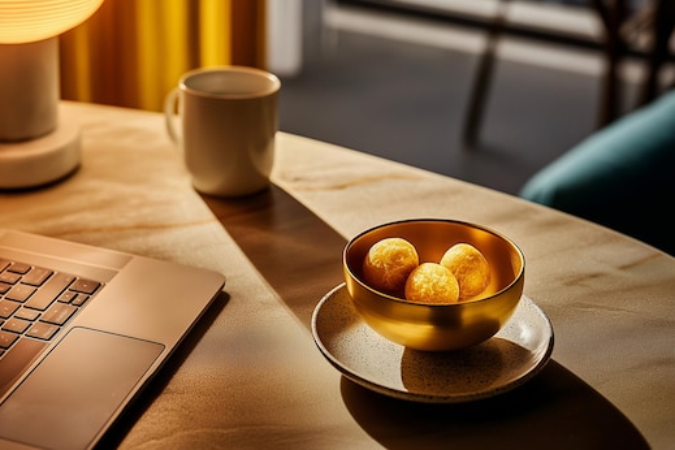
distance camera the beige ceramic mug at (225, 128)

131.1 cm

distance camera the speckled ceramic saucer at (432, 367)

109.7 cm

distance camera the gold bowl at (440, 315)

106.4 cm

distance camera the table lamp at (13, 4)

129.7 cm

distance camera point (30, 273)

119.1 cm

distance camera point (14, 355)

110.3 cm

